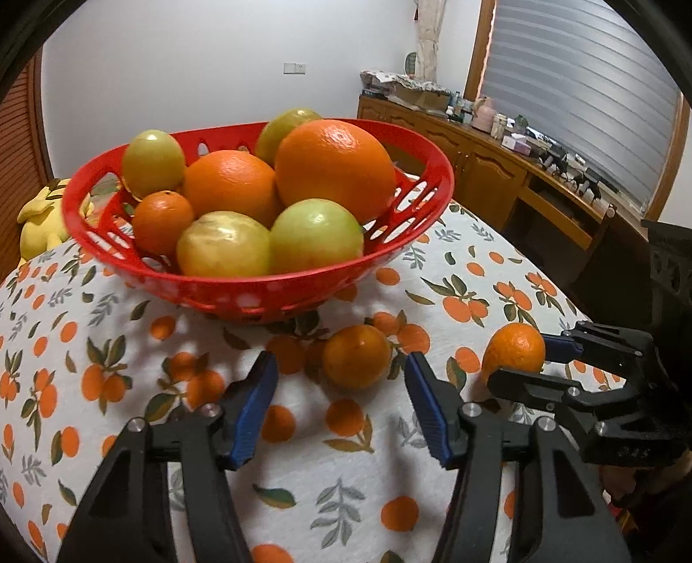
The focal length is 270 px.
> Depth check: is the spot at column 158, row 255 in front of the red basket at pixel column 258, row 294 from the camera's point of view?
no
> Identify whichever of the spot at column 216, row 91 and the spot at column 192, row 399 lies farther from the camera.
spot at column 216, row 91
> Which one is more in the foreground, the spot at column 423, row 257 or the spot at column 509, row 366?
spot at column 509, row 366
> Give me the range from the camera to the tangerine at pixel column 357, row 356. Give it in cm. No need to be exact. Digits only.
13
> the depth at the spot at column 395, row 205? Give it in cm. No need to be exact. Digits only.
19
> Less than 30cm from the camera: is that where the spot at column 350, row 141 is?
yes
